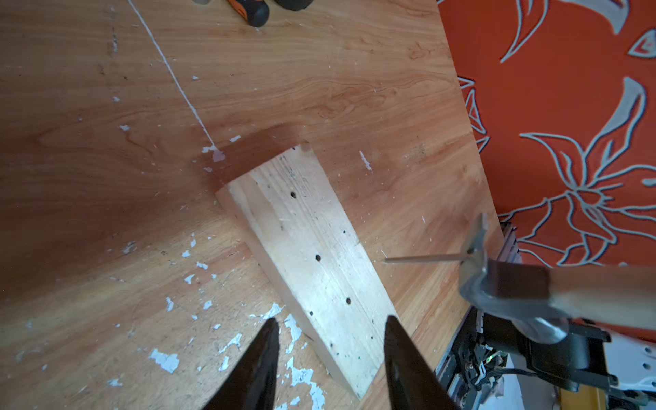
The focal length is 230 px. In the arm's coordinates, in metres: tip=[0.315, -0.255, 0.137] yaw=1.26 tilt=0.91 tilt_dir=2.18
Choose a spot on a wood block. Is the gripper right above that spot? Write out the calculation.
Wood block: pixel (281, 201)
Going straight down, the gripper lands at: (242, 291)
Error right in the picture ≈ 0.012 m
Error up in the picture ≈ 0.064 m
Picture right, in the arm's axes = (cos(yaw), sin(yaw)) = (cos(1.26), sin(1.26)) = (0.306, 0.952)
Picture up, in the arm's axes = (-sin(yaw), cos(yaw)) = (-0.952, 0.306)
Move = error right * picture right + error up * picture up = 0.012 * (0.306, 0.952) + 0.064 * (-0.952, 0.306) = (-0.057, 0.031) m
Goal = tip + move = (0.315, -0.255) + (-0.057, 0.031) = (0.258, -0.224) m
Length of the move = sqrt((-0.057)^2 + 0.031^2) = 0.065 m
Lined up (within 0.02 m)? 0.065 >= 0.02, so no
